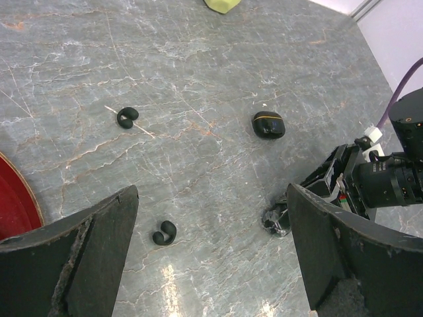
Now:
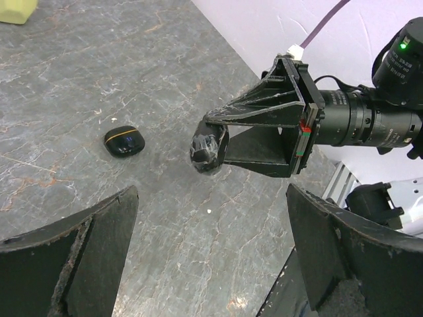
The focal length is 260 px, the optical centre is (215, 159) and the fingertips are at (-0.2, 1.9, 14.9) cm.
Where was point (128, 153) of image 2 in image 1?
[269, 135]
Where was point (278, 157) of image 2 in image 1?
out of view
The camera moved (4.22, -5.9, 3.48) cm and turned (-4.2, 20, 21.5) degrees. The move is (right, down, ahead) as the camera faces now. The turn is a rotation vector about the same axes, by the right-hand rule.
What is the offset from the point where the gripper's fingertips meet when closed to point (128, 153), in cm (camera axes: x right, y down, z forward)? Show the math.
Same point in image 1: (269, 135)
Lens distortion: small
Without the rotation = (269, 135) rotated by (4.2, -20, -21.5) degrees = (163, 115)
Disparity in y = 115 - 153 = -38 px
Pixels from centre = 115 - 159 = -44 px
Depth = (focal length × move down - pixels from centre × move ahead) / disparity = (260 × (-5.9) - (-44) × 3.48) / (-38) = (-1534 - (-153.12)) / (-38) = -1380.88 / (-38) = 36.3 cm
Right of the camera = (x - centre x) × depth / focal length = (128 - 215) × 36.3 / 260 = -12.1 cm
Down from the camera = (y - centre y) × depth / focal length = (153 - 159) × 36.3 / 260 = -0.8 cm
From the fingertips = (right, down, depth) - fingertips = (-12.1, -0.8, 36.3) - (-0.2, 1.9, 14.9) = (-11.9, -2.7, 21.4) cm
If I closed now, would that point be between the fingertips? no
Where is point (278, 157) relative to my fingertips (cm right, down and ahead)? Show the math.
Same point in image 1: out of view, so can't triangulate
Estimated depth ≈ 25.3 cm
Right of the camera = (x - centre x) × depth / focal length = (278 - 215) × 25.3 / 260 = 6.1 cm
Down from the camera = (y - centre y) × depth / focal length = (157 - 159) × 25.3 / 260 = -0.2 cm
From the fingertips = (right, down, depth) - fingertips = (6.1, -0.2, 25.3) - (-0.2, 1.9, 14.9) = (6.3, -2.1, 10.4) cm
If I closed now, would that point be between the fingertips? no
